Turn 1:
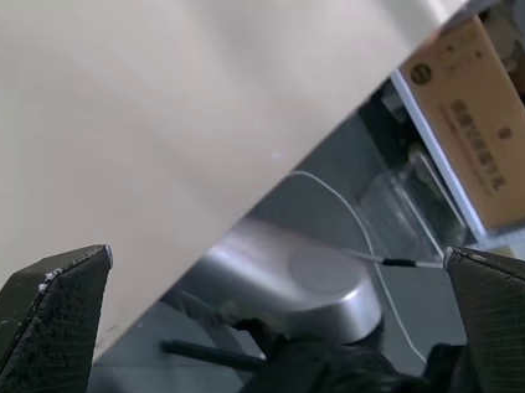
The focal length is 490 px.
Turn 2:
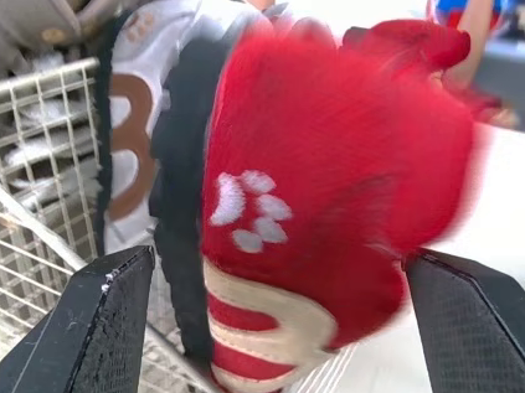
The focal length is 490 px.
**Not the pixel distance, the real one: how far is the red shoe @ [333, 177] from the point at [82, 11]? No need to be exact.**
17 cm

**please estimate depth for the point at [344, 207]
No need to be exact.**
9 cm

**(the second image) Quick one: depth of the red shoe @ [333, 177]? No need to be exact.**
9 cm

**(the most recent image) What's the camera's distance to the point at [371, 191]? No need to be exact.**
9 cm

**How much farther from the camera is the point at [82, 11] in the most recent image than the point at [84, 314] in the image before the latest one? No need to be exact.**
13 cm

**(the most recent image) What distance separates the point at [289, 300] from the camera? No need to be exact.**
11 cm

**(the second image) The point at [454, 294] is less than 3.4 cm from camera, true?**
No

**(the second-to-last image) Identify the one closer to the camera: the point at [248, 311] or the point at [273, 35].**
The point at [273, 35]

